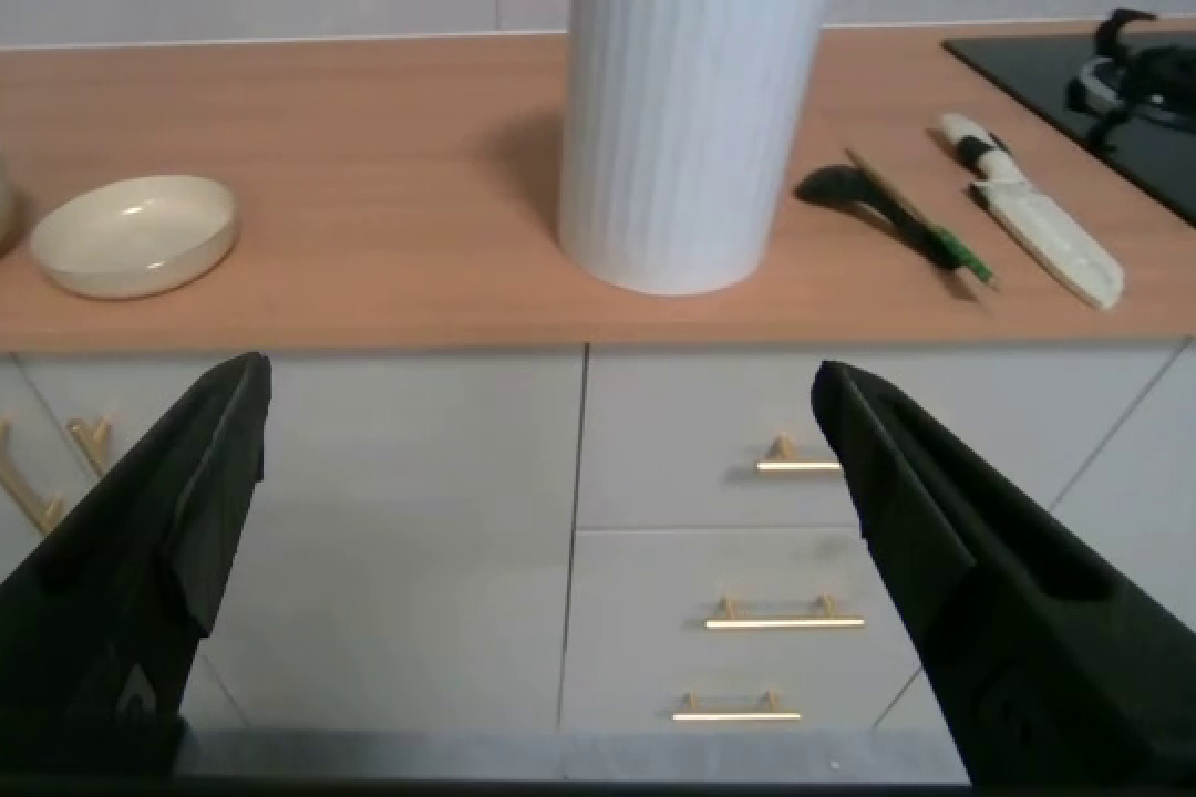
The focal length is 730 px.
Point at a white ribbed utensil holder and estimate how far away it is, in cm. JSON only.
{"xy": [689, 67], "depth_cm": 35.7}
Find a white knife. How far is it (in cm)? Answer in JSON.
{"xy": [1050, 233], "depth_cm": 48.8}
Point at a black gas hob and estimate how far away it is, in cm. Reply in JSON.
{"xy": [1112, 85], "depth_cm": 67.0}
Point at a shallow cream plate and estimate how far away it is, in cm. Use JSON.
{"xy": [138, 235], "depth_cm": 50.8}
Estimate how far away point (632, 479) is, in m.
0.557
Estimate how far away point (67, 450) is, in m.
0.541
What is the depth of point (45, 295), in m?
0.453
